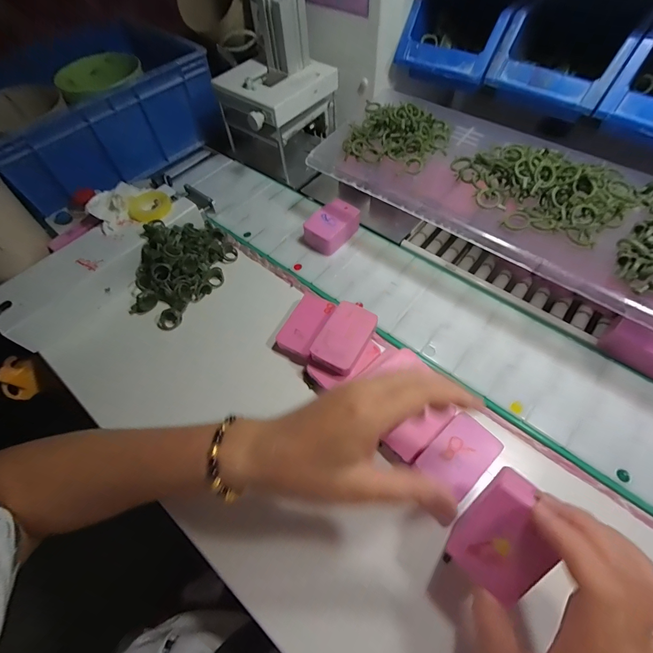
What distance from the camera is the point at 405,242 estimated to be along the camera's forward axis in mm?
449

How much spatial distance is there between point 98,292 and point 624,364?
0.582m

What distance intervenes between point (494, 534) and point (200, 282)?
0.370 metres

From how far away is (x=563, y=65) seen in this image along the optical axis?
404 millimetres

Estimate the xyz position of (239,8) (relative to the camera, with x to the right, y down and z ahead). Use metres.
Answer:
(-0.138, -0.504, 0.531)

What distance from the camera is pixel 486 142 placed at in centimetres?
38.0

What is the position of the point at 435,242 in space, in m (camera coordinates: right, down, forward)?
(0.147, -0.113, 0.449)

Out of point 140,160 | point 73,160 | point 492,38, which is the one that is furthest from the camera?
point 140,160

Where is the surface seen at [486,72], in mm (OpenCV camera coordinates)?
(184, -291, 385)

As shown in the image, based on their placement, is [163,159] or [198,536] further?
[163,159]

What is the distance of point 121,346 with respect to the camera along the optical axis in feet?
1.413

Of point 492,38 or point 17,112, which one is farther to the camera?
point 17,112

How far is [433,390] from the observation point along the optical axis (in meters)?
0.214

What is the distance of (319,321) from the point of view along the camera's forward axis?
14.52 inches

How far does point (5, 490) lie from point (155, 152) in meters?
0.496

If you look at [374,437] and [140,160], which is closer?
[374,437]

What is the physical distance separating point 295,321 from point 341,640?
0.915ft

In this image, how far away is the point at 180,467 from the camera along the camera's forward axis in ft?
0.909

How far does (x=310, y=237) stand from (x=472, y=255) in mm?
210

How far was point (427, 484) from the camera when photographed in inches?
7.93

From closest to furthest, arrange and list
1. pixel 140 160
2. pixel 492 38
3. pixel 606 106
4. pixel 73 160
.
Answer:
1. pixel 606 106
2. pixel 492 38
3. pixel 73 160
4. pixel 140 160

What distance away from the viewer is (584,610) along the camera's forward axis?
0.527 feet

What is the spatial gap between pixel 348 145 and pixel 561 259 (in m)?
0.251
